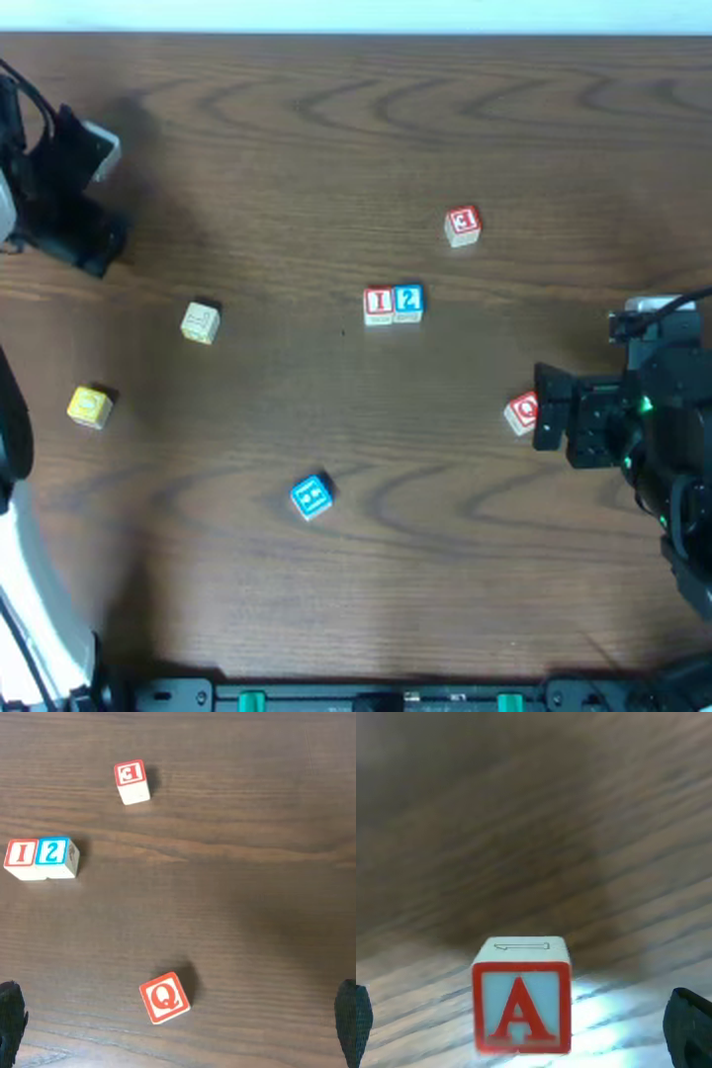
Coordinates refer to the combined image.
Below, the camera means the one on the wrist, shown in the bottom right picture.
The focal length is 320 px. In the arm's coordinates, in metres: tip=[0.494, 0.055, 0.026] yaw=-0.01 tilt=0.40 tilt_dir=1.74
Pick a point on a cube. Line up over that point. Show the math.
Cube: at (522, 1007)
Where the gripper would land: (511, 1003)
Offset right in the picture ~ 0.003 m
Offset up in the picture ~ 0.000 m
Picture right, in the arm's axes = (cos(yaw), sin(yaw)) = (cos(-0.01), sin(-0.01)) = (1.000, -0.010)
Picture up, in the arm's axes = (-sin(yaw), cos(yaw)) = (0.010, 1.000)
Move = offset right * picture right + offset up * picture up = 0.003 * (1.000, -0.010) + 0.000 * (0.010, 1.000) = (0.003, 0.000) m
Goal = tip + move = (0.494, 0.055) + (0.003, 0.000) = (0.497, 0.055) m
Distance to move = sqrt(0.003**2 + 0.000**2) = 0.003 m
Already lined up (within 0.02 m)? 0.003 < 0.02, so yes
